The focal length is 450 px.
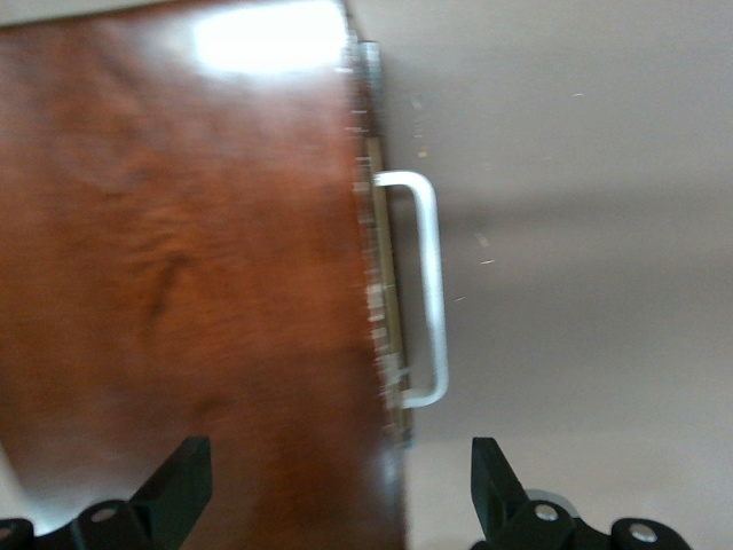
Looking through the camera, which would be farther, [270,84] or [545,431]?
[545,431]

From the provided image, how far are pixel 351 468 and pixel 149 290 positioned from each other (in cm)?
15.9

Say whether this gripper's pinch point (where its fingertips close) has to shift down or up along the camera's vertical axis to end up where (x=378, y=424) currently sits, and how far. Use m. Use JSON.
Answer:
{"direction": "down", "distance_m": 0.023}

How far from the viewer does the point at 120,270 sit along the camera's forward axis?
0.237 meters

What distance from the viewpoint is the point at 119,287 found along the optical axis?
0.241 meters

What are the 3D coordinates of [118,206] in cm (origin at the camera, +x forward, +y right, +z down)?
(22.5, -12.8, -3.7)

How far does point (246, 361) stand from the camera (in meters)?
0.253

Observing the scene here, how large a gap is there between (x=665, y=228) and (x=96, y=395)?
0.484m

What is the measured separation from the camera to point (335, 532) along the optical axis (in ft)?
0.971

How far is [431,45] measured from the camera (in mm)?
373

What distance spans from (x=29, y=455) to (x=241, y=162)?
24.5 cm

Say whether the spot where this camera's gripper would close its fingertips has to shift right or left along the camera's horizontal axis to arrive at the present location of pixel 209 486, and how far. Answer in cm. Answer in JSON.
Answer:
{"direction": "left", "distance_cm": 4.4}

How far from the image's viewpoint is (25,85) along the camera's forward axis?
0.677 feet

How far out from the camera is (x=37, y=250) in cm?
23.6

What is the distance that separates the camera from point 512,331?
46.2 centimetres

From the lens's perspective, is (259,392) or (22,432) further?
(22,432)

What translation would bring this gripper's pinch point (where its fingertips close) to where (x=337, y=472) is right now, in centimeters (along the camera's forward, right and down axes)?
(11.4, -1.0, 5.9)

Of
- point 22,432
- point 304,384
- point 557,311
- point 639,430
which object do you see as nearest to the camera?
point 304,384

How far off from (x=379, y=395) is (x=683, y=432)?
430 mm

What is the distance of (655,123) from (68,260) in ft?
1.492

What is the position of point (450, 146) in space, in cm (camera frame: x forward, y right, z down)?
(40.2, 7.3, -12.1)

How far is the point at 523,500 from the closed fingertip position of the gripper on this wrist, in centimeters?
7.1

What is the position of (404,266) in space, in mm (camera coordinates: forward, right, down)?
(445, 35, -13)

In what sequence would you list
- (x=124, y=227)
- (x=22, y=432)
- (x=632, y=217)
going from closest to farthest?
1. (x=124, y=227)
2. (x=22, y=432)
3. (x=632, y=217)

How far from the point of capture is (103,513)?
0.104 metres

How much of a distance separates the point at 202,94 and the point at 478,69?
26.1cm

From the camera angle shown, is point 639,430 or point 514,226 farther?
point 639,430
